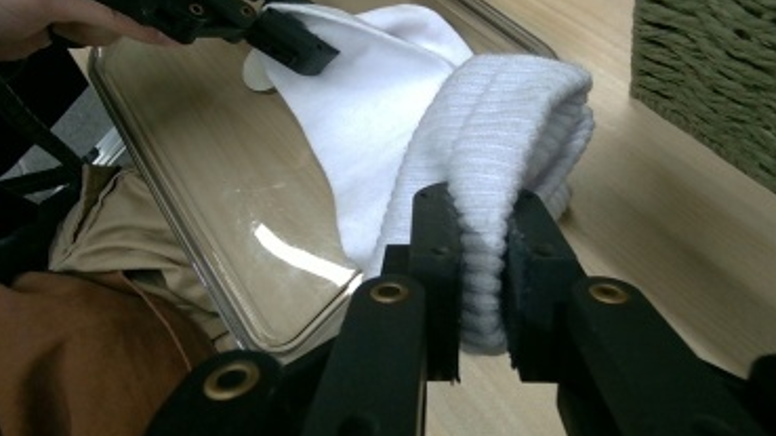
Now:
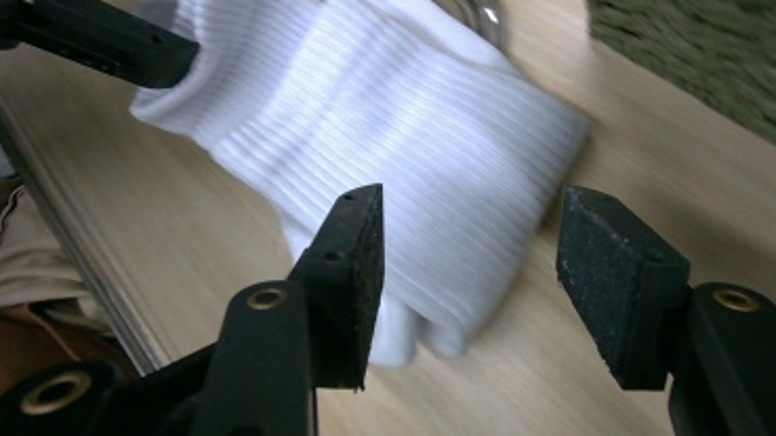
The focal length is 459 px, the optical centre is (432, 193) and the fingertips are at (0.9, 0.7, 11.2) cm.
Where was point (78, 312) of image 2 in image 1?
[163, 283]
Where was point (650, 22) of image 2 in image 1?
[680, 89]
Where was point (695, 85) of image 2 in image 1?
[710, 138]
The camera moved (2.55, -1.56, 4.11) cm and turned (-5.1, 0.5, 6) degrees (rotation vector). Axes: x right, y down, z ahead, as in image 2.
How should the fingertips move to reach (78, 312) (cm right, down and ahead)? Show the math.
Same point in image 1: (163, 283)
Lens distortion: small
Corrected for the turn = (163, 283) rotated by (5.1, -0.5, -6) degrees = (171, 269)
Parallax in x = 171 - 78 = 93 px
Pixels from centre = 171 - 432 = -261 px
Depth = (focal length * move right - pixels from centre * move ahead) / parallax = (459 * 2.55 - (-261) * 4.11) / 93 = (1170.45 - (-1072.71)) / 93 = 2243.16 / 93 = 24.1 cm
Right of the camera ~ -18.8 cm
Down from the camera ~ 6.3 cm
From the fingertips = (right, down, depth) - fingertips = (-18.8, 6.3, 24.1) - (0.9, 0.7, 11.2) = (-19.7, 5.6, 12.9) cm
Is that point where the fingertips would close? no
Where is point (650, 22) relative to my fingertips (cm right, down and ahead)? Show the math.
Same point in image 1: (680, 89)
Lens distortion: small
Corrected for the turn = (680, 89) rotated by (5.1, -0.5, -6) degrees = (667, 20)
Parallax in x = 667 - 650 = 17 px
Pixels from centre = 667 - 432 = 235 px
Depth = (focal length * move right - pixels from centre * move ahead) / parallax = (459 * 2.55 - 235 * 4.11) / 17 = (1170.45 - 965.85) / 17 = 204.6 / 17 = 12.0 cm
Right of the camera = (x - centre x) * depth / focal length = (650 - 432) * 12.0 / 459 = 5.7 cm
Down from the camera = (y - centre y) * depth / focal length = (22 - 193) * 12.0 / 459 = -4.5 cm
From the fingertips = (right, down, depth) - fingertips = (5.7, -4.5, 12.0) - (0.9, 0.7, 11.2) = (4.8, -5.2, 0.8) cm
Is that point where the fingertips would close? no
